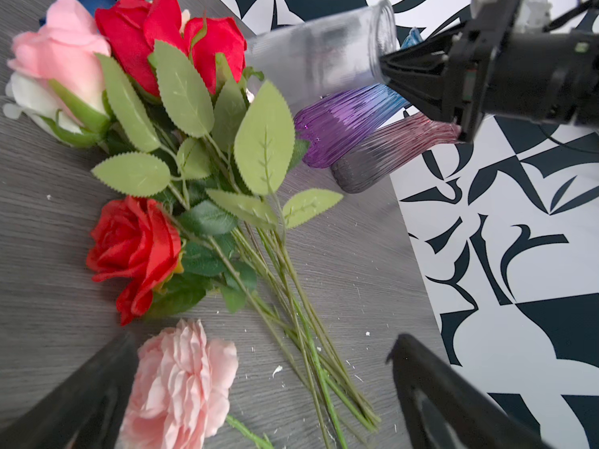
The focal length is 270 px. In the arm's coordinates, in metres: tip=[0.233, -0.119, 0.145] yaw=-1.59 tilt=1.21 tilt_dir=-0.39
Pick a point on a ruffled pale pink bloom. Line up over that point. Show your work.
Ruffled pale pink bloom: at (182, 380)
Where the gripper would land: (112, 373)
Gap right in the image ≈ 0.021 m
Gap up in the image ≈ -0.005 m
Image right, in the arm's axes = (cos(yaw), sin(yaw)) = (cos(-1.59), sin(-1.59)) = (-0.019, -1.000)
Image up, in the arm's axes = (-sin(yaw), cos(yaw)) = (1.000, -0.019)
Move = gap right · image right + gap up · image up = 0.021 · (-0.019, -1.000) + (-0.005) · (1.000, -0.019) = (-0.005, -0.021) m
Goal = tip + move = (0.233, -0.119) + (-0.005, -0.021) = (0.228, -0.140) m
Length of the move = √((-0.005)² + (-0.021)²) = 0.022 m
Lined up to begin with (within 0.02 m)? 0.022 ≥ 0.02, so no
